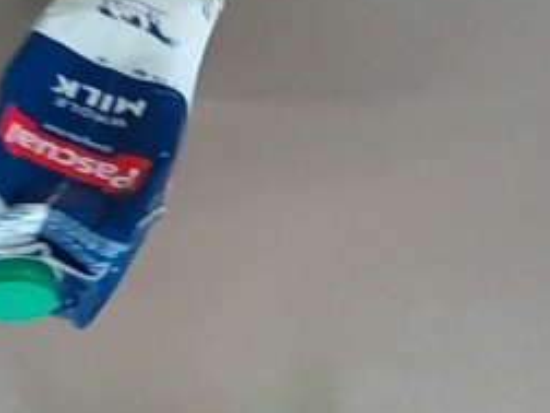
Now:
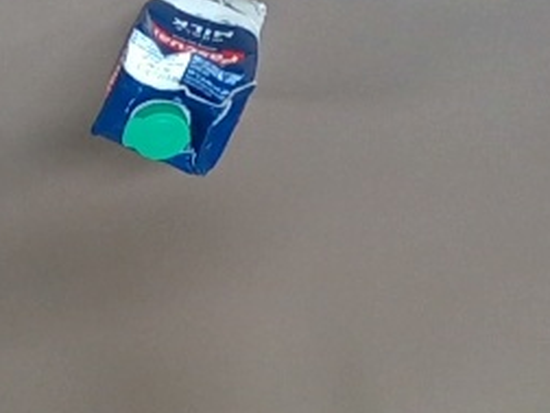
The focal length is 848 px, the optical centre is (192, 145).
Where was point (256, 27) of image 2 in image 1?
[194, 59]
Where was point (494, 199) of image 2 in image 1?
[504, 219]
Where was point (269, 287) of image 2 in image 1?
[220, 300]
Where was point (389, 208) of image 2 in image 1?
[371, 224]
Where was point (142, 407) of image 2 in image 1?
[75, 406]
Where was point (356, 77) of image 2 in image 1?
[340, 74]
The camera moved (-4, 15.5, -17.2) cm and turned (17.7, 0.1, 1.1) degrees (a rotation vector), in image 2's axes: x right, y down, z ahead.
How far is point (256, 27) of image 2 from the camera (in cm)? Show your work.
In image 1: (194, 59)
Lens distortion: small
With the camera's turn undone = (194, 59) rotated by (-17.7, -0.1, -1.1) degrees = (193, 324)
Disparity in y = 324 - 27 = 297 px
Pixels from centre = 324 - 145 = 179 px
Depth = (focal length * move down - pixels from centre * move ahead) / disparity = (848 * 15.5 - 179 * (-17.2)) / 297 = (13144 - (-3078.8)) / 297 = 16222.8 / 297 = 54.6 cm
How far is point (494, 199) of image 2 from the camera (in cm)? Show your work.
In image 1: (504, 219)
Lens distortion: small
With the camera's turn undone = (504, 219) rotated by (-17.7, -0.1, -1.1) degrees = (531, 493)
Disparity in y = 493 - 199 = 294 px
Pixels from centre = 493 - 145 = 348 px
Depth = (focal length * move down - pixels from centre * move ahead) / disparity = (848 * 15.5 - 348 * (-17.2)) / 294 = (13144 - (-5985.6)) / 294 = 19129.6 / 294 = 65.1 cm
